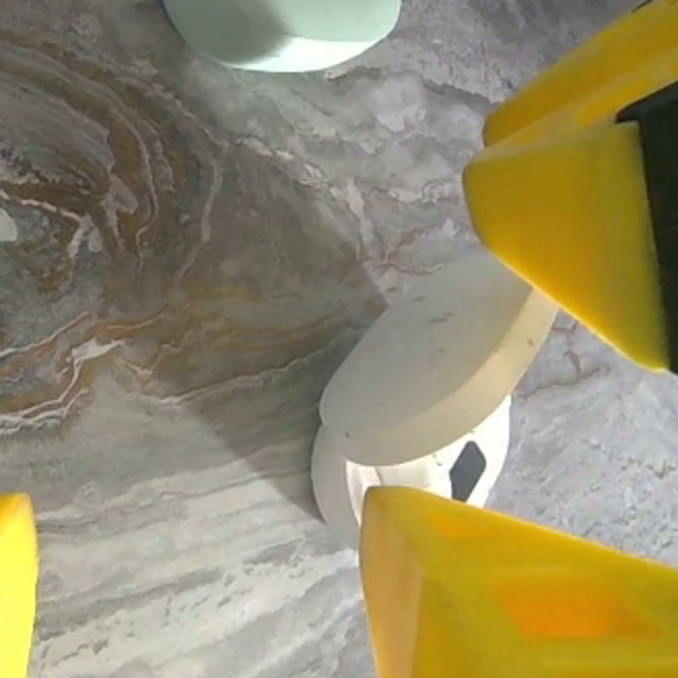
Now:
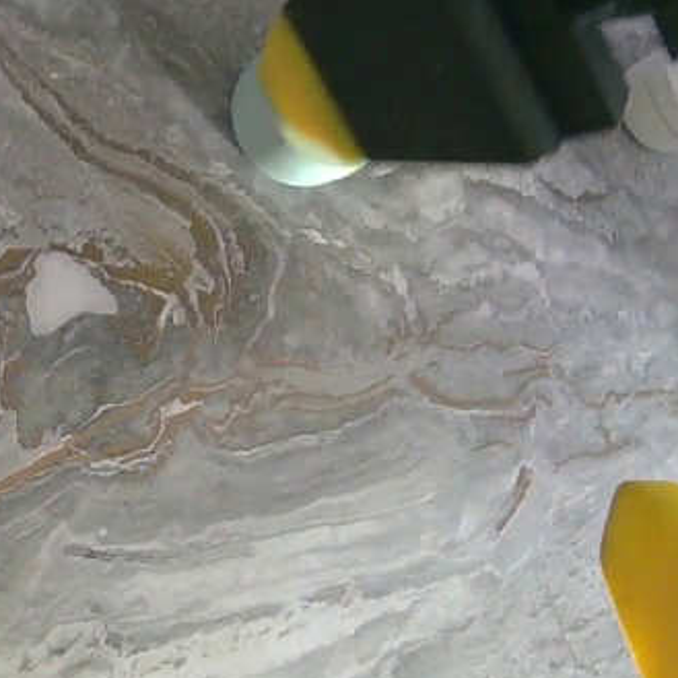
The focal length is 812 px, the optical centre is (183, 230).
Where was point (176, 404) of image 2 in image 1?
[92, 346]
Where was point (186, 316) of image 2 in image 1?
[103, 241]
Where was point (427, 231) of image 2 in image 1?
[385, 141]
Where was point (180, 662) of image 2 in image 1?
[101, 645]
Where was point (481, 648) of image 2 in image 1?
hidden
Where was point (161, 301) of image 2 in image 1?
[73, 225]
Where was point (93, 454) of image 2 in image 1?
out of view
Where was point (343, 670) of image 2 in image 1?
[291, 637]
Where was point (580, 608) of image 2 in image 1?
hidden
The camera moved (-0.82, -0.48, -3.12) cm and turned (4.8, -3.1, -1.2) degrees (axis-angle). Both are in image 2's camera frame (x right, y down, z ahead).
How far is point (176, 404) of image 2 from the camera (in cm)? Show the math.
In image 1: (92, 346)
Lens distortion: small
With the camera's turn undone = (92, 346) rotated by (-4.8, 3.1, 1.2) degrees = (132, 414)
Shift in x = 132 - 176 = -44 px
Pixels from centre = 132 - 183 = -51 px
Depth = (focal length * move right - pixels from centre * move ahead) / shift = (812 * (-0.82) - (-51) * (-3.12)) / (-44) = (-665.84 - 159.12) / (-44) = -824.96 / (-44) = 18.7 cm
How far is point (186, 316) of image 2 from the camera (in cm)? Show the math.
In image 1: (103, 241)
Lens distortion: small
With the camera's turn undone = (103, 241) rotated by (-4.8, 3.1, 1.2) degrees = (146, 308)
Shift in x = 146 - 186 = -40 px
Pixels from centre = 146 - 183 = -37 px
Depth = (focal length * move right - pixels from centre * move ahead) / shift = (812 * (-0.82) - (-37) * (-3.12)) / (-40) = (-665.84 - 115.44) / (-40) = -781.28 / (-40) = 19.5 cm
